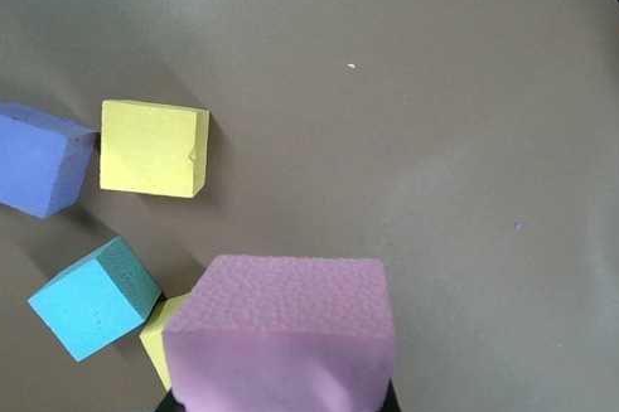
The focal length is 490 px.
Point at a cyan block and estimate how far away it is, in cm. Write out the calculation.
Pixel: (104, 296)
Edges: (72, 265), (123, 334)
Apparent span = sqrt((123 - 72)^2 + (334 - 265)^2) = 86 px
True span: about 6.1 cm
Depth = focal length * true span / apparent span = 490 * 6.1 / 86 = 34.8 cm
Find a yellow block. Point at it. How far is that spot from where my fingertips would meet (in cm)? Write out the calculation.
Where the fingertips would meet: at (285, 405), depth: about 16.4 cm
Yellow block: at (154, 143), depth: about 32.4 cm
Ahead = object depth - fingertip depth = 32.4 - 16.4 = 16.0 cm
Right of the fingertips: about -9.7 cm
Down from the fingertips: about -11.4 cm
Total distance = sqrt(ahead^2 + right^2 + down^2) = sqrt(16.0^2 + (-9.7)^2 + (-11.4)^2) = 21.9 cm
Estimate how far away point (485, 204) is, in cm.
41.5
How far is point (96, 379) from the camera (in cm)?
42.7
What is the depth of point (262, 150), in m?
0.390
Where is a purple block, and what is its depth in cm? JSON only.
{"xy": [25, 158], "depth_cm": 32.1}
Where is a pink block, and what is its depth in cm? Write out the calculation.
Pixel: (280, 344)
Edges: (173, 386), (386, 386)
Apparent span = 386 - 173 = 213 px
True span: about 5.4 cm
Depth = focal length * true span / apparent span = 490 * 5.4 / 213 = 12.4 cm
